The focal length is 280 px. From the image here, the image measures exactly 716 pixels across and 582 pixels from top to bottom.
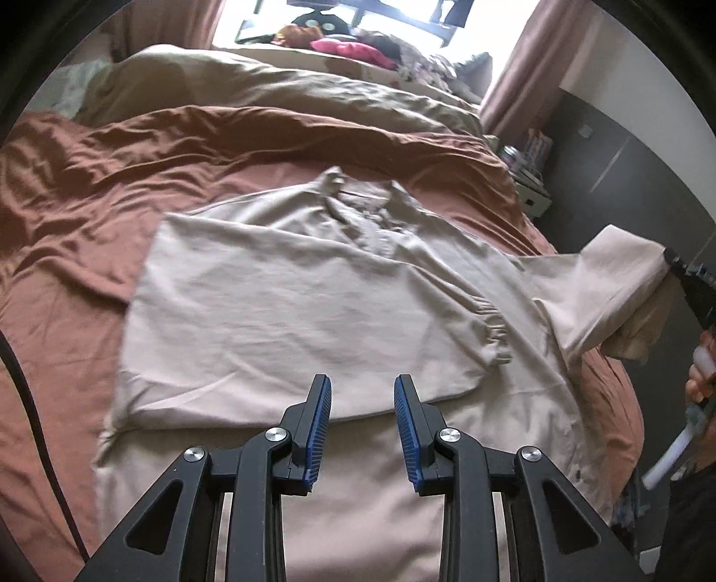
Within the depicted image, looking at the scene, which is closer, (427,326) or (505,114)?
(427,326)

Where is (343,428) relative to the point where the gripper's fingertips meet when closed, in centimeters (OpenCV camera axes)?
(-1.6, 7.1, 10.1)

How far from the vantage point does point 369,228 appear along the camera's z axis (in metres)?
0.417

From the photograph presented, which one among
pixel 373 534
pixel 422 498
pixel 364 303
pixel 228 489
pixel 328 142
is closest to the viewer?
pixel 228 489

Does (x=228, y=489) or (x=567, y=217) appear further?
(x=567, y=217)

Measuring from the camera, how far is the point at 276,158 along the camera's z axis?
1.537ft

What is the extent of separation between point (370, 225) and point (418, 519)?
0.401m

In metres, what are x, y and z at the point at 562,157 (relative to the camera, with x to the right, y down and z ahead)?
(1.253, -0.950, 1.160)

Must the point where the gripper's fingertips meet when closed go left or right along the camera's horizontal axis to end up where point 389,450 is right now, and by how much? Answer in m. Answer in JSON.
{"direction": "right", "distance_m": 0.027}

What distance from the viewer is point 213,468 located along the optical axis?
65mm

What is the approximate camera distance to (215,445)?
0.187 metres

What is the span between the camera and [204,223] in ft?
1.028

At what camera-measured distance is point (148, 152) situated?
36.2cm

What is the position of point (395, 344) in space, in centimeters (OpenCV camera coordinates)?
(3.9, 3.8, 30.3)

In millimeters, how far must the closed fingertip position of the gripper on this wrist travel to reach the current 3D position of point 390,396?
143

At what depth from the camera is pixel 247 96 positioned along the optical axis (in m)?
0.554

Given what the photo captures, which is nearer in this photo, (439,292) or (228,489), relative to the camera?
(228,489)

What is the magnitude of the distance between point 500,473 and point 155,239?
400 mm

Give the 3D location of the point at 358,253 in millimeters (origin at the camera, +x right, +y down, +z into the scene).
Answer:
(-3, -77, 367)

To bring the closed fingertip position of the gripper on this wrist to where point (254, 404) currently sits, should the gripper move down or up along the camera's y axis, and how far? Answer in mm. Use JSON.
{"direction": "down", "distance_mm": 45}

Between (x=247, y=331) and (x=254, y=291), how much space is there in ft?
0.168

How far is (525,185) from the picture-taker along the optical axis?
3.906 feet

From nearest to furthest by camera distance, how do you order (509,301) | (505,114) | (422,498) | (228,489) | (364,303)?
(228,489) < (422,498) < (364,303) < (509,301) < (505,114)

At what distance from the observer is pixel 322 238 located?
14.47 inches

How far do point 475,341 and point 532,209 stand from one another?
1.464m

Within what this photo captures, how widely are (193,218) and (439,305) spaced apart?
35.4 cm

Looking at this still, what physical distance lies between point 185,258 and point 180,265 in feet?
0.044
